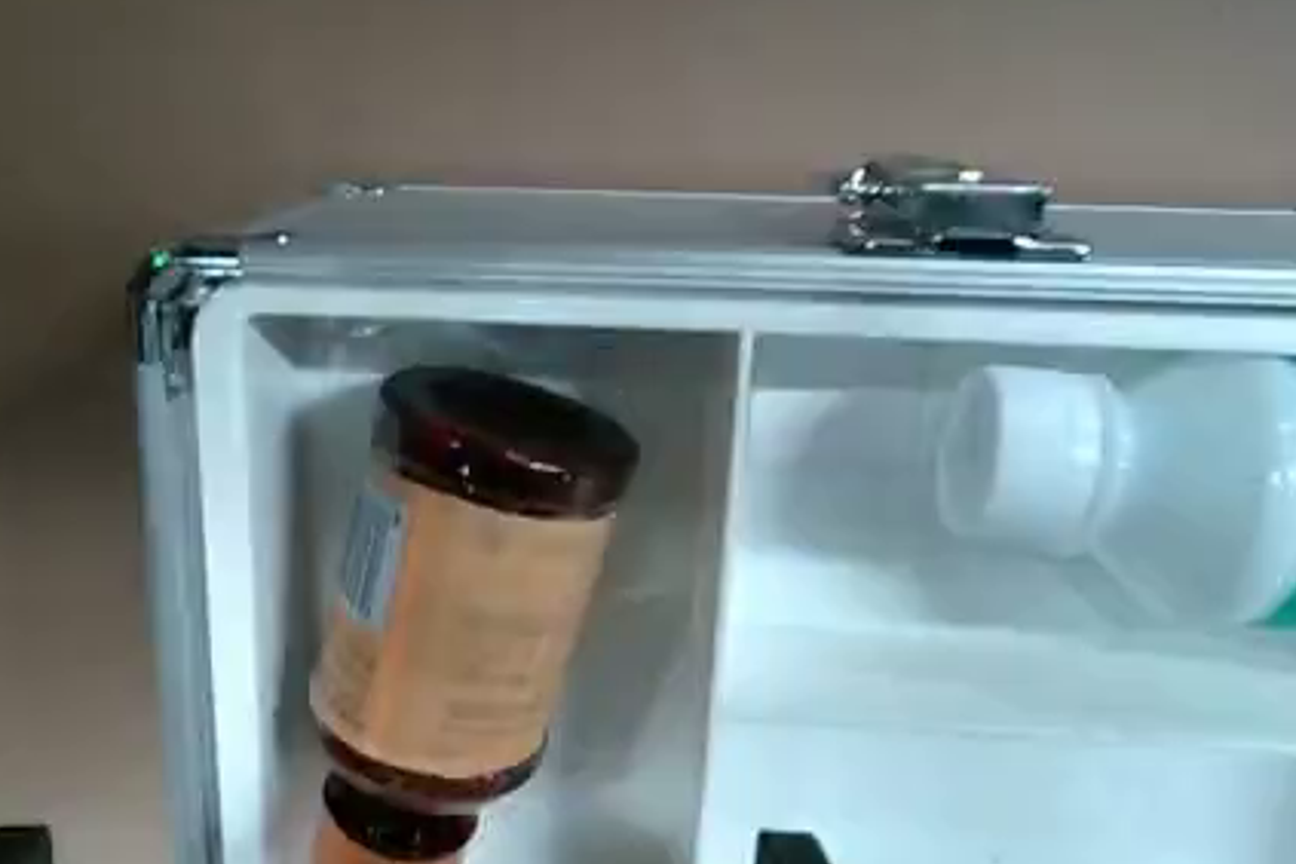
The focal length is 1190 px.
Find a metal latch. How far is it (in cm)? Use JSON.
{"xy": [908, 203], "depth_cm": 17.4}
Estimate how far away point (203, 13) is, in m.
0.28
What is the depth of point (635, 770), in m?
0.24
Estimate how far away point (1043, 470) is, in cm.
17.9
